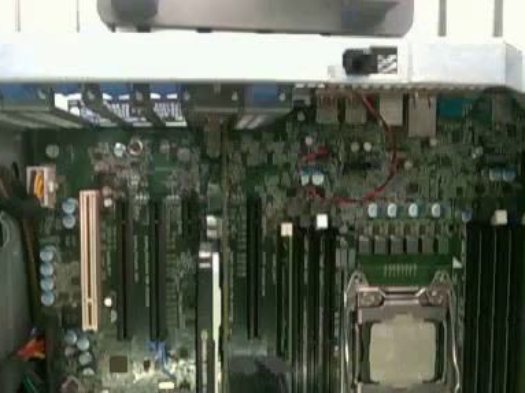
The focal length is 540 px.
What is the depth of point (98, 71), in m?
0.137
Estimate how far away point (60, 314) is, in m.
0.244
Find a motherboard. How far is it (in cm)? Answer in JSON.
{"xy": [218, 248], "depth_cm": 24.8}
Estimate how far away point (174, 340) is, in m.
0.250
